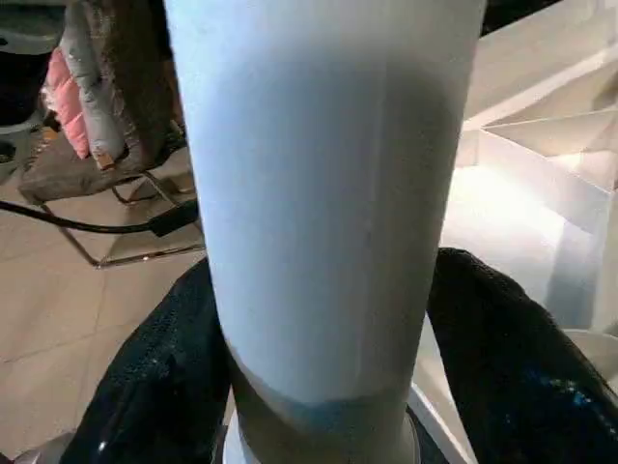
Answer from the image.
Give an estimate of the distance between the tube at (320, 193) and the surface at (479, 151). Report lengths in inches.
12 inches
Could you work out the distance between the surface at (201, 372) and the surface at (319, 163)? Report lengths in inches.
2 inches
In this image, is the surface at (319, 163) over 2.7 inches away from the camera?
No
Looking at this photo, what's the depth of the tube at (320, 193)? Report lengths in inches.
2 inches
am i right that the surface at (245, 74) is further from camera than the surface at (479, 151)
No
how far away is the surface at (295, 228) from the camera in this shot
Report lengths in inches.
2 inches
